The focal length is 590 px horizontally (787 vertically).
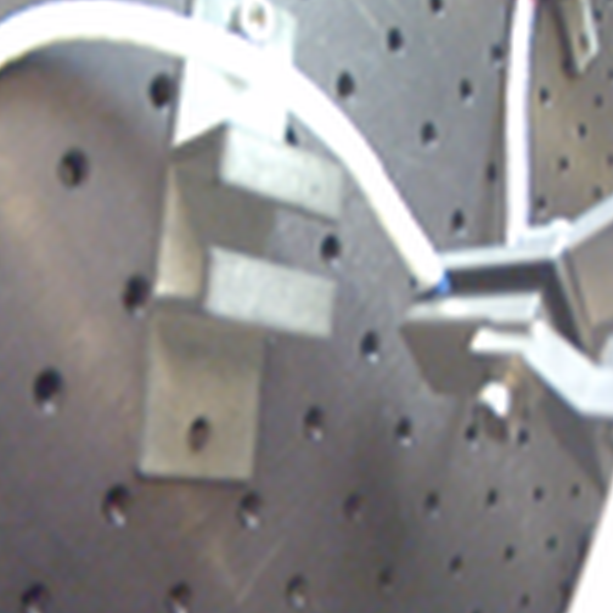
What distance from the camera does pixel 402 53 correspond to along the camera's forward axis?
171 mm

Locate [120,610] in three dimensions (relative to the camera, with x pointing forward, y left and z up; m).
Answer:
(0.120, 0.041, -0.050)

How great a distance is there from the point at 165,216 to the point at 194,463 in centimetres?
4.1

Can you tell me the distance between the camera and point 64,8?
10.1 centimetres

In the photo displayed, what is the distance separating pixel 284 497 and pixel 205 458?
2.6 centimetres

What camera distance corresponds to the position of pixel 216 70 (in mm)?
128

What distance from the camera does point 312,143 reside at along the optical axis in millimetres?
150

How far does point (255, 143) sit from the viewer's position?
0.353 ft

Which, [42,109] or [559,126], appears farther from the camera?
[559,126]

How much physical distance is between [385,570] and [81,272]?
0.112m

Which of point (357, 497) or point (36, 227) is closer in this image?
point (36, 227)

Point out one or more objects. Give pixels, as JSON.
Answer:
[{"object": "cable", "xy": [312, 98]}]

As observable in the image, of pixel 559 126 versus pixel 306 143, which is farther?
pixel 559 126

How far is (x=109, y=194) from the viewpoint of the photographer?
11.9 centimetres

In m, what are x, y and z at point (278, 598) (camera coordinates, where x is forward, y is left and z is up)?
(0.145, 0.007, -0.057)

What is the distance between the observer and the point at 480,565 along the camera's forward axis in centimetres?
19.8

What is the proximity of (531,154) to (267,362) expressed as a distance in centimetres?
13.1

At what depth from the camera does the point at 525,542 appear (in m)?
0.217
